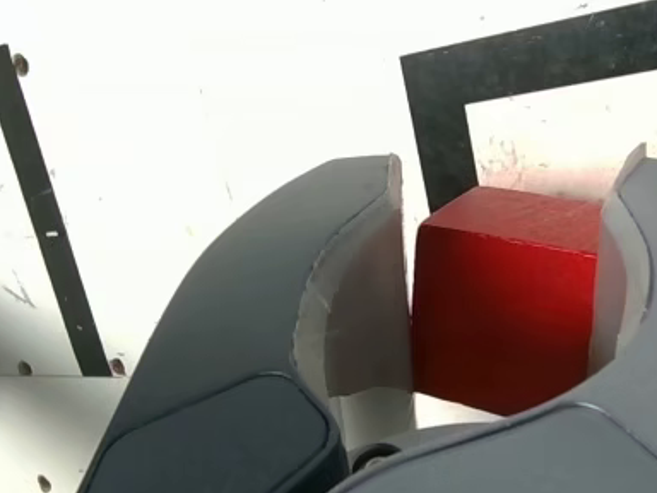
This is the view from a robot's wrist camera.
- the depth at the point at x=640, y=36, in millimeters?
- 170 millimeters.
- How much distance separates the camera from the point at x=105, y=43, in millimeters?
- 261 millimeters.
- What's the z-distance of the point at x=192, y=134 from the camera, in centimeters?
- 25 centimeters.
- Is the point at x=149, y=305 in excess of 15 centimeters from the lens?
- Yes.
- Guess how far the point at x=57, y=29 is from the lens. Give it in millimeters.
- 271 millimeters.
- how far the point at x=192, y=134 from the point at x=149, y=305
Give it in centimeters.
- 8 centimeters.
